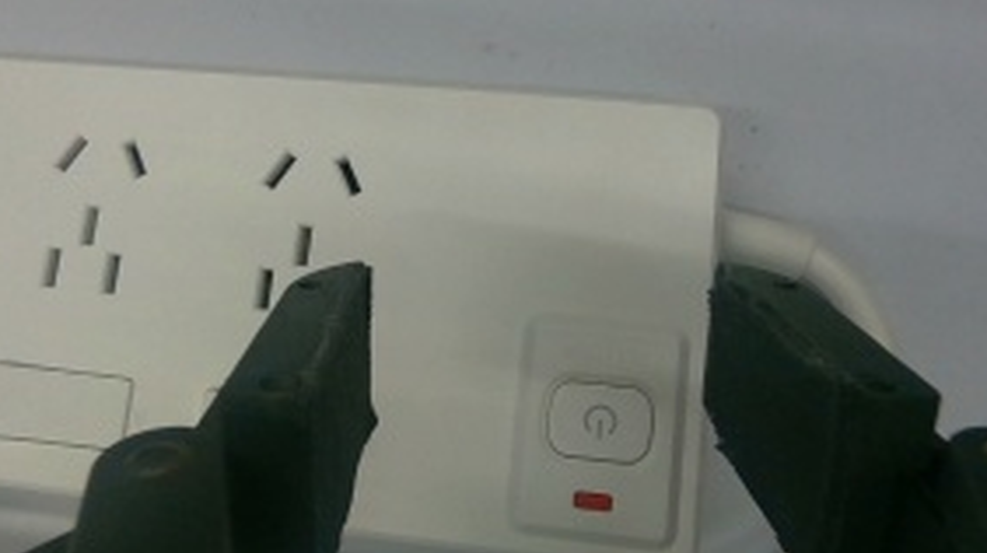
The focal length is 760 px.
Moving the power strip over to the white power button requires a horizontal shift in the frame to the right.
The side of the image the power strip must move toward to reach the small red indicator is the right.
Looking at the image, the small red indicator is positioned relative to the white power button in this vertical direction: down.
